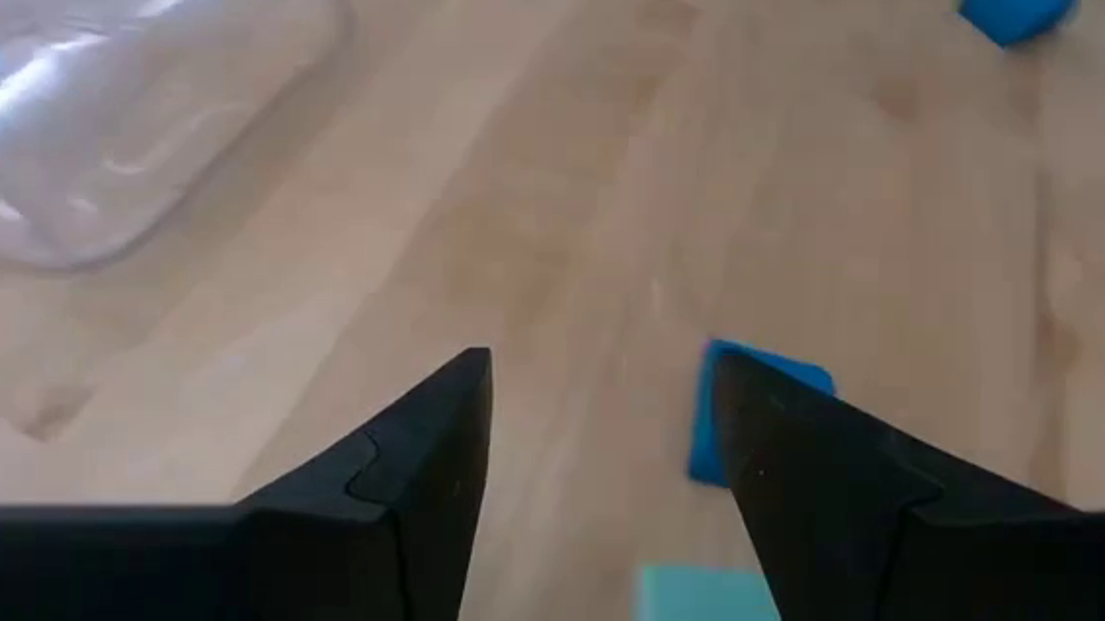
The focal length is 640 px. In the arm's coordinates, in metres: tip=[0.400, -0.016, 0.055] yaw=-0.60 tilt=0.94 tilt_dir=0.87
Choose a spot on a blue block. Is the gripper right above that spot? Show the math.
Blue block: pixel (1018, 2)
Spot straight below the gripper: (550, 483)
Offset right in the picture ≈ 0.194 m
Offset up in the picture ≈ 0.192 m
Picture right, in the arm's axes = (cos(yaw), sin(yaw)) = (cos(-0.60), sin(-0.60)) = (0.825, -0.565)
Picture up, in the arm's axes = (-sin(yaw), cos(yaw)) = (0.565, 0.825)
Move = offset right × picture right + offset up × picture up = 0.194 × (0.825, -0.565) + 0.192 × (0.565, 0.825) = (0.269, 0.049) m
Target = tip + move = (0.400, -0.016) + (0.269, 0.049) = (0.669, 0.033) m
Length of the move = √(0.269² + 0.049²) = 0.273 m
Lined up (within 0.02 m)? 0.273 ≥ 0.02, so no
